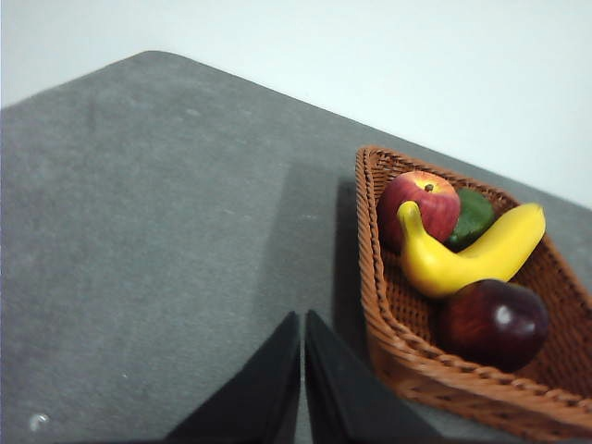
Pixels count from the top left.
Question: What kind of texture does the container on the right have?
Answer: It has a woven, wicker-like texture.

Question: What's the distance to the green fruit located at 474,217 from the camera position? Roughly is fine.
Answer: 39 cm

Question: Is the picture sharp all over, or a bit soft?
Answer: A bit soft and grainy

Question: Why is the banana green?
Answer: The banana isn't green; it is yellow.

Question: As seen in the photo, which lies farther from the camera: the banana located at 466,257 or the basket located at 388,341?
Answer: The banana

